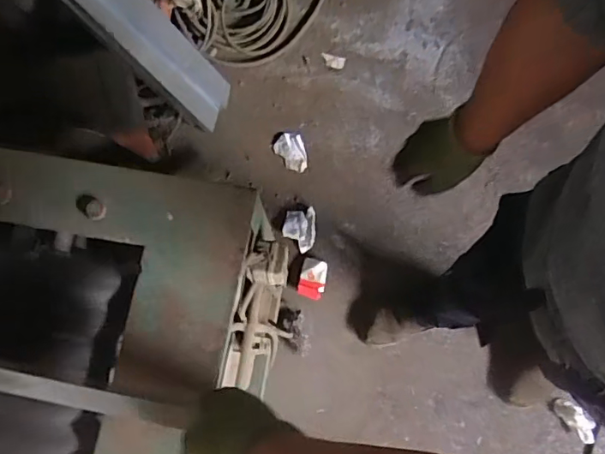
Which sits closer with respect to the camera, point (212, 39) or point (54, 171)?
point (54, 171)

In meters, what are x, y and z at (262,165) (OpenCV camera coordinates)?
(-0.112, -0.173, 1.494)

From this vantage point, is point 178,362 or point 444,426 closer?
point 178,362

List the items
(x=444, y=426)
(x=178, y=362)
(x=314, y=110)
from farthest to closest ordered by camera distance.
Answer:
1. (x=314, y=110)
2. (x=444, y=426)
3. (x=178, y=362)

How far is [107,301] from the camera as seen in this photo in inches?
26.29

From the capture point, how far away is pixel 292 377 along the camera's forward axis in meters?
1.344

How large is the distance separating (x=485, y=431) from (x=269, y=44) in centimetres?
121.5

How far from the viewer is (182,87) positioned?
140.3 centimetres

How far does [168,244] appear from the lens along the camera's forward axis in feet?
2.229

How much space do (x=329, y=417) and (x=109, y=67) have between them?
1.024m

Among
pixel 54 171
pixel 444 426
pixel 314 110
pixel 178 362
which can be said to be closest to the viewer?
pixel 178 362

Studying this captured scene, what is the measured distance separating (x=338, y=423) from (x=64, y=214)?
3.014 ft

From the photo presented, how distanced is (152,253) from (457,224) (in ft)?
3.178

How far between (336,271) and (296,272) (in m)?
0.106

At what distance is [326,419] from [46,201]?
91.7cm

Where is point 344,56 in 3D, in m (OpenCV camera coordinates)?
(0.122, -0.501, 1.560)

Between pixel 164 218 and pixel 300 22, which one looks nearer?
pixel 164 218

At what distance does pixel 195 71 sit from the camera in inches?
56.27

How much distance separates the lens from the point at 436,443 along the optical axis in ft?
4.325

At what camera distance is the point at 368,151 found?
150.1 centimetres

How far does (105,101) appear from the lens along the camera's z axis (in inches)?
56.51

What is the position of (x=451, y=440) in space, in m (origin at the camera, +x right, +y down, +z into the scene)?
(0.370, 0.532, 1.317)

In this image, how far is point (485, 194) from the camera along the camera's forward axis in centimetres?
144.2
